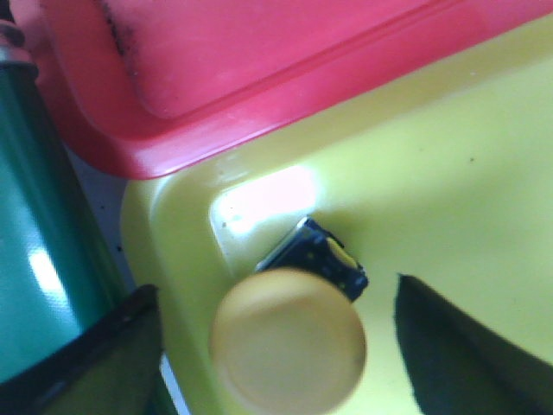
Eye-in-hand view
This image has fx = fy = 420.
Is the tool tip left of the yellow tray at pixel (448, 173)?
Yes.
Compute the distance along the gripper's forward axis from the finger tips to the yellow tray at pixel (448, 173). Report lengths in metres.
Around 0.058 metres.
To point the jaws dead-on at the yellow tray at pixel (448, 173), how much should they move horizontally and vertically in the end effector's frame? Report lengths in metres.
Right by 0.066 metres and up by 0.022 metres.
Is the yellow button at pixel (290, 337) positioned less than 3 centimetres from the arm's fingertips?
Yes.
